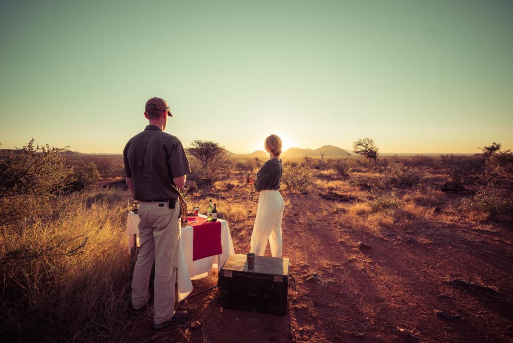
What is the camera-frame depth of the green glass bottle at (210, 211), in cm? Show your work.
Opposite edges: (211, 199), (208, 220)
Physical size across the line of sight: about 36.3 cm
Size in the image = sqrt((211 - 208)^2 + (220 - 199)^2) = 21 px
Focal length: about 230 px
Distance from the camera = focal length * physical size / size in the image = 230 * 36.3 / 21 = 397.6 cm
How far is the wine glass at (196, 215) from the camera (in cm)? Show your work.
Opposite edges: (195, 206), (195, 222)
Physical size across the line of sight: about 26.8 cm
Size in the image = 222 - 206 = 16 px
Distance from the camera = focal length * physical size / size in the image = 230 * 26.8 / 16 = 385.2 cm
